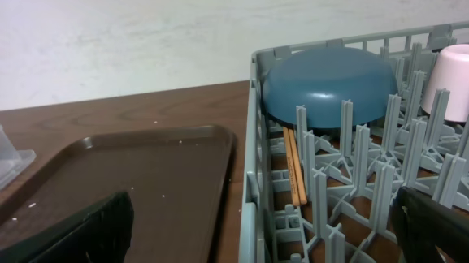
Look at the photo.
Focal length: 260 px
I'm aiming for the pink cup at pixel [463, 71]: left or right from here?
Right, no doubt.
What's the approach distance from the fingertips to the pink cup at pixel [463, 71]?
Roughly 240 mm.
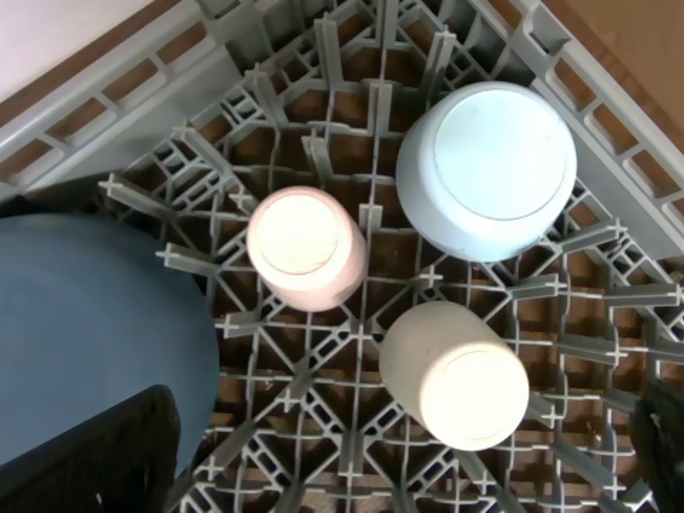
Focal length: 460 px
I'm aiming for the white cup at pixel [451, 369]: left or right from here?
Right, no doubt.
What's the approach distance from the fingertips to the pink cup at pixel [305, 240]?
Roughly 157 mm.
